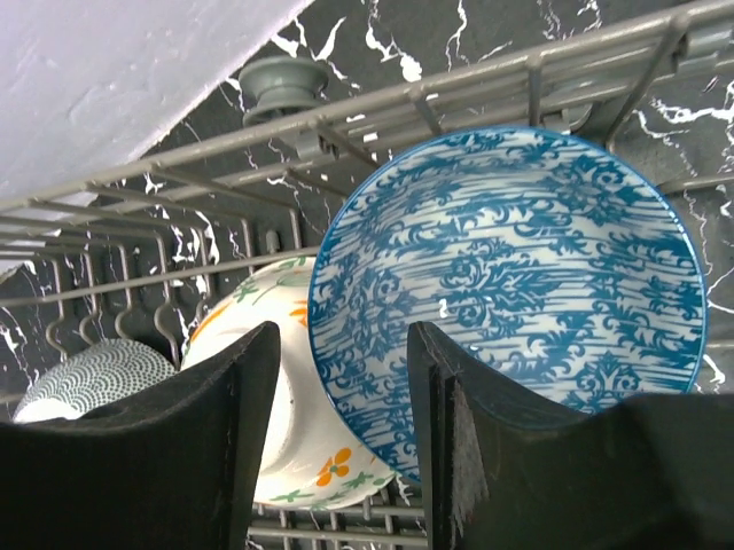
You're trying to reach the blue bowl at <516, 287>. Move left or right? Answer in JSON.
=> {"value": "right"}
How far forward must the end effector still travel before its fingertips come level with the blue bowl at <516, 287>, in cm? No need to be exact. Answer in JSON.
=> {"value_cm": 2}
